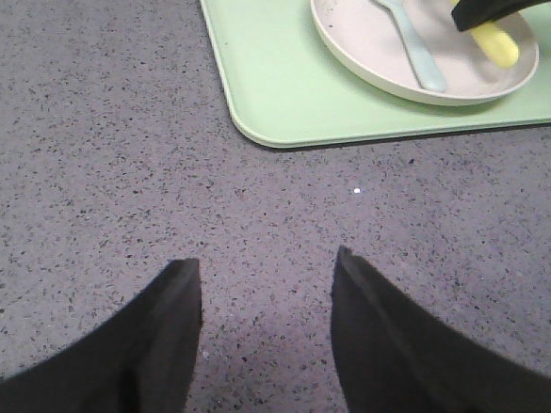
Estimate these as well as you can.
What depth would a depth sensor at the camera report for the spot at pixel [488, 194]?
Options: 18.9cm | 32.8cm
32.8cm
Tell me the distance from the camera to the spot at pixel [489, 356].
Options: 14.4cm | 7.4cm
7.4cm
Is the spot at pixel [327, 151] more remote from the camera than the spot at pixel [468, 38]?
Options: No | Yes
No
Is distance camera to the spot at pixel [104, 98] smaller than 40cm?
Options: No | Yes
Yes
